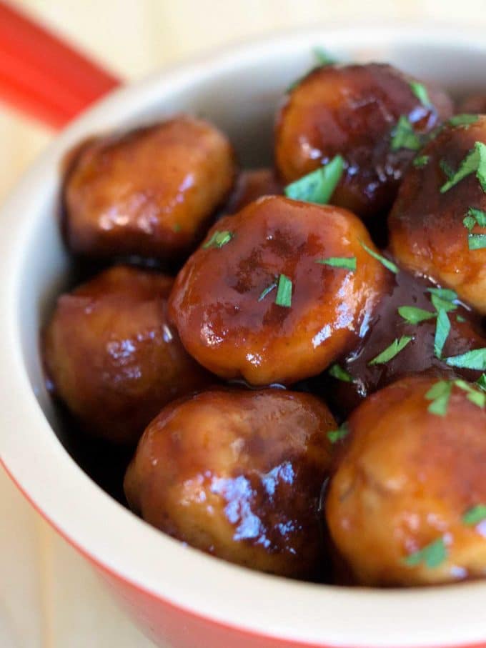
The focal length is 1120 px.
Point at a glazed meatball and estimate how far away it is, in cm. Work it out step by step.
Location: (276, 291)
Edges: (180, 336), (371, 246)
Span in pixels = sqrt((371 - 180)^2 + (336 - 246)^2) = 211 px
True span: about 3.4 cm
Distance from the camera = focal length * true span / span in pixels = 1120 * 3.4 / 211 = 18.0 cm
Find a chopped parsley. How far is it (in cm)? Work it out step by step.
Location: (317, 183)
Edges: (292, 199), (344, 166)
Span in pixels = sqrt((344 - 292)^2 + (199 - 166)^2) = 62 px
True span: about 1.1 cm
Distance from the camera = focal length * true span / span in pixels = 1120 * 1.1 / 62 = 19.9 cm
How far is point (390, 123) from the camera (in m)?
0.203
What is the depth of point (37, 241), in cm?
21.2
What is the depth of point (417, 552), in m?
0.155
